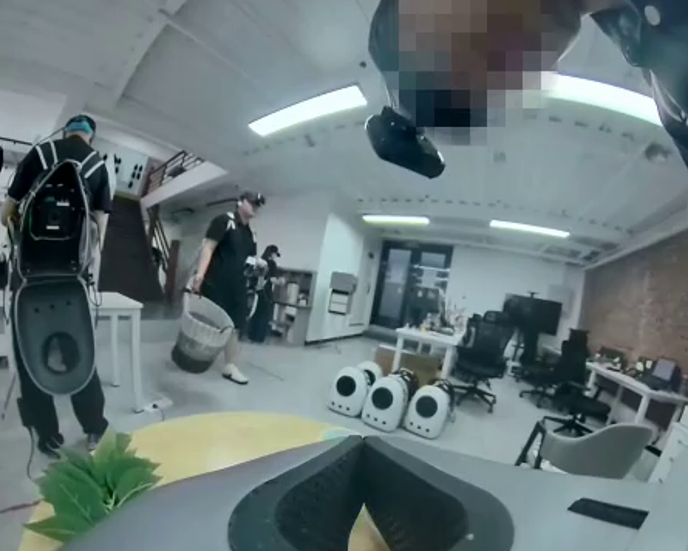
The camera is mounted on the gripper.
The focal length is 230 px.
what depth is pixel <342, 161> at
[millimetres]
Estimated at 3275 mm.
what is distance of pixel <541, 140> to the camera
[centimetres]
It's about 175.0 cm away.
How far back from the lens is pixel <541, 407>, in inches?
It's 84.2 in away.
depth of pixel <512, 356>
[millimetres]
About 3918 mm.
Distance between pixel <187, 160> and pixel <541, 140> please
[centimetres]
Roughly 683.1 cm in a straight line.
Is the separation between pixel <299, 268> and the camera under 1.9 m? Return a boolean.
False
